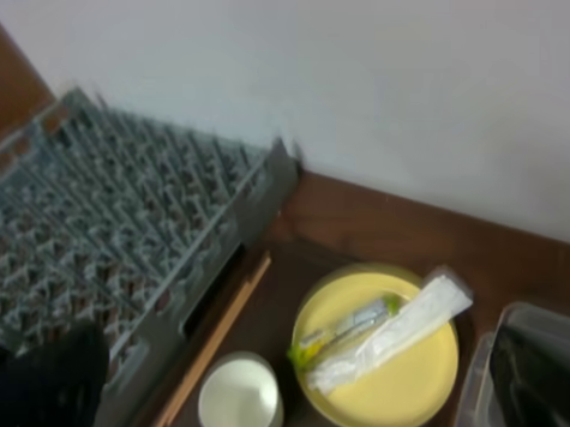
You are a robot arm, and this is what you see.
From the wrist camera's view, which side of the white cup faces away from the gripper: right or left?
Left
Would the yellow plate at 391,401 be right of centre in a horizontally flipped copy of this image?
No
